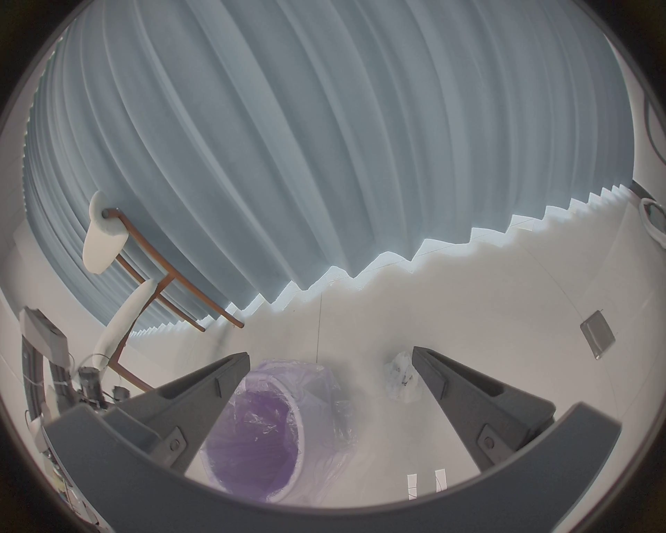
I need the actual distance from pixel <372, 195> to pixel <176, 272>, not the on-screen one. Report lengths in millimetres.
~734 mm
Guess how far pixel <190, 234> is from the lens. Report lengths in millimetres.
~587 mm
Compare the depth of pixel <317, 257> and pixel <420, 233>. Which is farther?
Pixel <317, 257>
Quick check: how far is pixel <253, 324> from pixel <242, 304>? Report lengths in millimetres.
~126 mm
